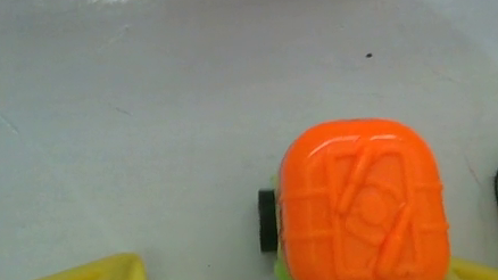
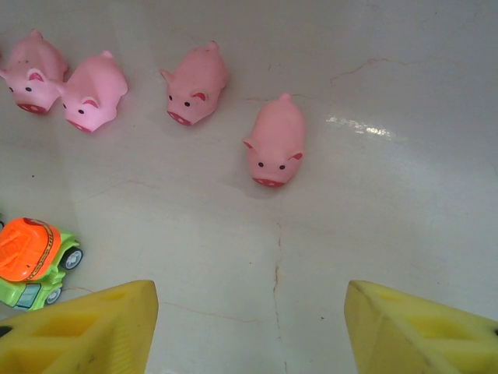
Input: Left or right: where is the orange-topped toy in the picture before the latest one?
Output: Right.
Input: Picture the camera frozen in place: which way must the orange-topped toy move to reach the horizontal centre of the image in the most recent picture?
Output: Right.
